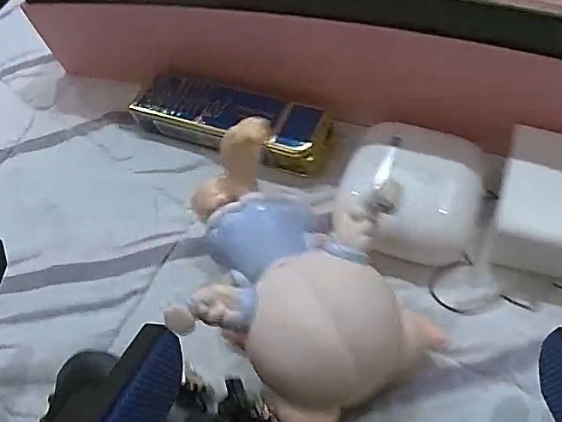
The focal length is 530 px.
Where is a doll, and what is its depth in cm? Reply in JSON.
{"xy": [322, 328], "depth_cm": 11.7}
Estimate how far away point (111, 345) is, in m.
0.15
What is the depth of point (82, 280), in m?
0.17
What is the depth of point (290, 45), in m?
0.16
